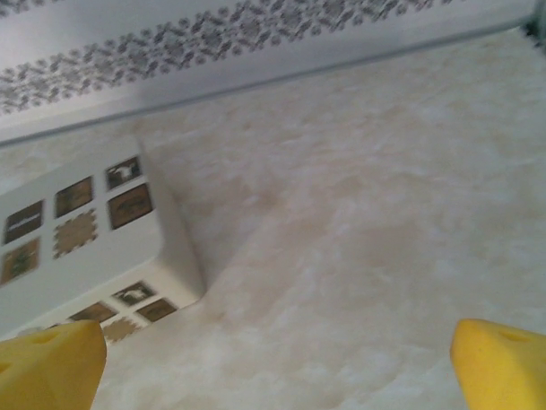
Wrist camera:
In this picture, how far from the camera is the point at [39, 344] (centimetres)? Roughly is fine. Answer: That's 8 cm.
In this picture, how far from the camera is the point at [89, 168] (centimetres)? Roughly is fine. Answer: That's 35 cm.
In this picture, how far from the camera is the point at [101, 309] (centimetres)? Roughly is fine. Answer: That's 28 cm.
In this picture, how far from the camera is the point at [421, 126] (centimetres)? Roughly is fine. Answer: That's 39 cm.
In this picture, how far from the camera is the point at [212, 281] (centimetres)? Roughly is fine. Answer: That's 34 cm.
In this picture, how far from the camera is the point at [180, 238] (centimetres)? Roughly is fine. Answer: That's 32 cm.
